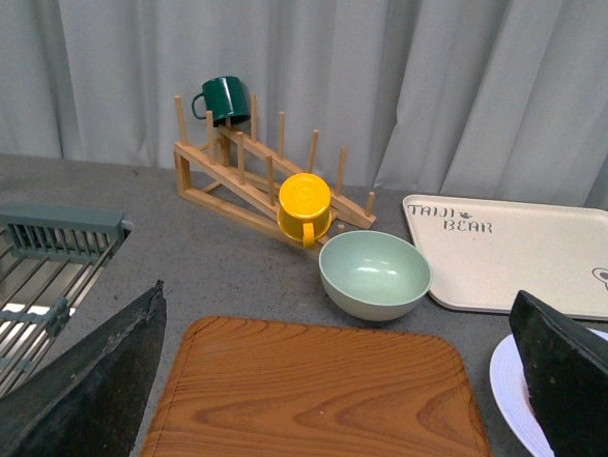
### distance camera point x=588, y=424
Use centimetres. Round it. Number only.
8

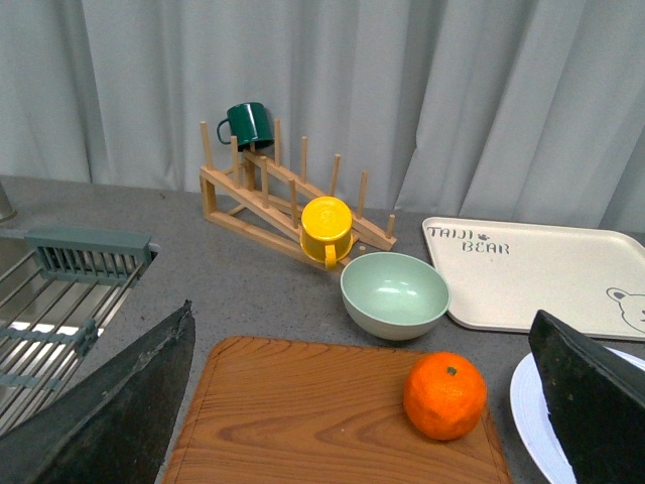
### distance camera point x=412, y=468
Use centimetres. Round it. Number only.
36

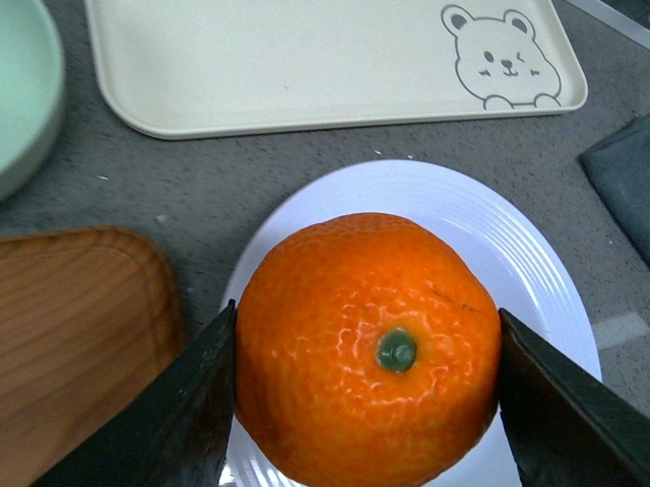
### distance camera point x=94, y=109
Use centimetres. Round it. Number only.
22

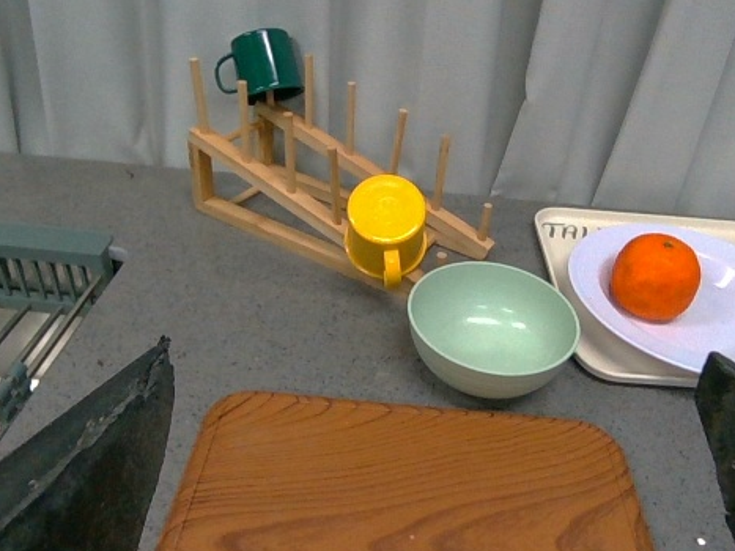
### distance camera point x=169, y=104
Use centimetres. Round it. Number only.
77

